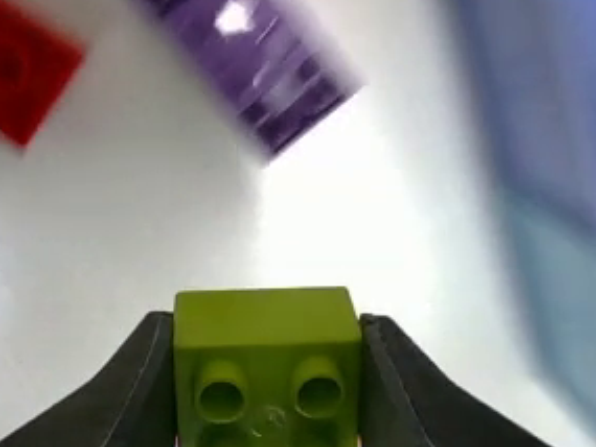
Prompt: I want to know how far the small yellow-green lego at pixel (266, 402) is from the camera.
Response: 132 millimeters from the camera.

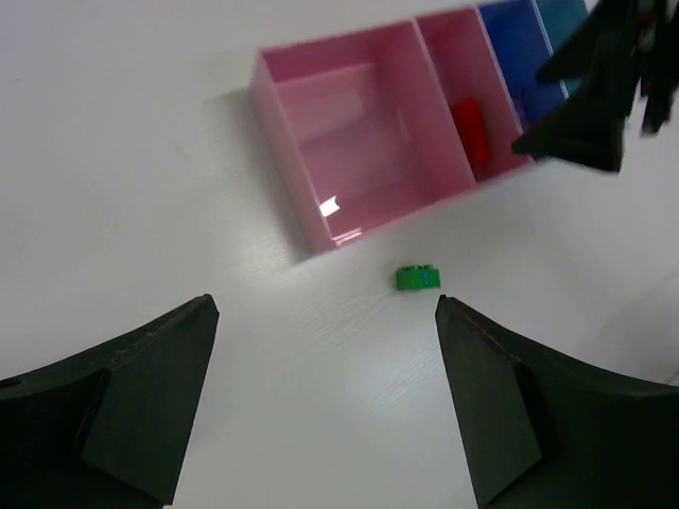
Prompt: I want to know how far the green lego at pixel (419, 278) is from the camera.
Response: 397 millimeters from the camera.

